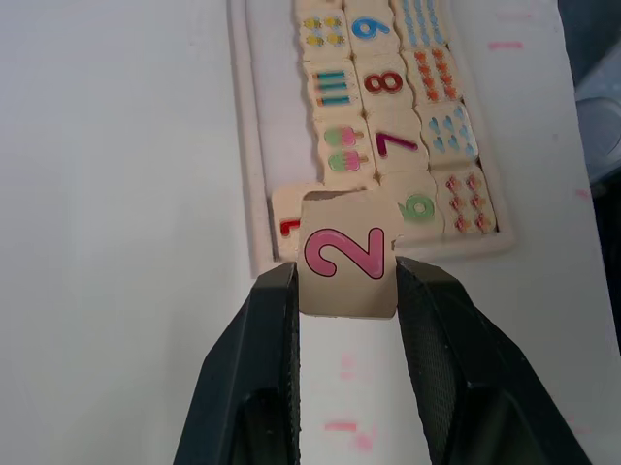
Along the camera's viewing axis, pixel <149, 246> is 0.186 m out.
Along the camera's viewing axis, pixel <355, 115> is 0.204 m out.
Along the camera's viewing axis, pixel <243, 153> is 0.199 m out.
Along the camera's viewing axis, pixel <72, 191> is 0.191 m out.
